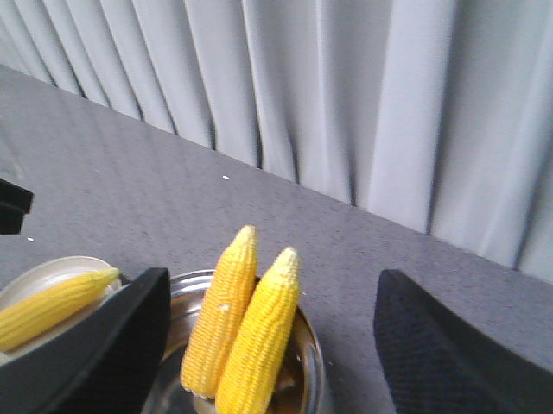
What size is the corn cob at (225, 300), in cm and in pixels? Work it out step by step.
Real span ≈ 17.4 cm
Endpoints: (192, 391), (252, 227)
Span in the image = √((252 - 192)² + (391 - 227)²) = 175 px
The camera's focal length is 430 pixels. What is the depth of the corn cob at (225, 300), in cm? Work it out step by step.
Depth = focal length × real span / span in the image = 430 × 17.4 / 175 = 42.8 cm
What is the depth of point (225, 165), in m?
0.876
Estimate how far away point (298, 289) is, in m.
0.402
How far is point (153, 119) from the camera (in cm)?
100.9
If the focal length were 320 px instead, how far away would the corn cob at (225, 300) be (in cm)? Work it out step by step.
Depth = focal length × real span / span in the image = 320 × 17.4 / 175 = 31.8 cm
